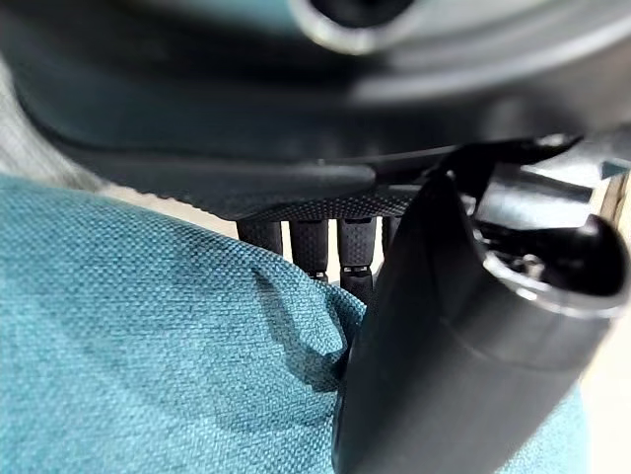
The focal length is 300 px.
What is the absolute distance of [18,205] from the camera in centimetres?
9.3

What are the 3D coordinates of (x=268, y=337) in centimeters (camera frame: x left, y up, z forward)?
(1.7, -2.5, 8.3)

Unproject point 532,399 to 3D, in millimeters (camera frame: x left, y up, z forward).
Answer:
(-43, -32, 63)

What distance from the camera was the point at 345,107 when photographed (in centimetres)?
5.1

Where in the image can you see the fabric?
(148, 327)

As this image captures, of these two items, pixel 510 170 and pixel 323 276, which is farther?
pixel 323 276

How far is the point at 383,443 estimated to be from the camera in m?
0.080

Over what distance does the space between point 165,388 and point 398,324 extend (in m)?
0.069

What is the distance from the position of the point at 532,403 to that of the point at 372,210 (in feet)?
0.202

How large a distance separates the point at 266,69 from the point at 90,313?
0.087 m

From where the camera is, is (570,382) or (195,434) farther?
(195,434)

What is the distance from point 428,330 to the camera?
0.066 metres

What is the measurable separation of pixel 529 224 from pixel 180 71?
71mm

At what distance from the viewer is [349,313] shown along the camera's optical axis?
0.100 meters

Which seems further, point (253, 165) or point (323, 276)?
point (323, 276)

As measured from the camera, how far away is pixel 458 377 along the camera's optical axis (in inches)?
2.52

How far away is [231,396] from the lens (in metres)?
0.082

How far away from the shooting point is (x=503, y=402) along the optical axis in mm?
64
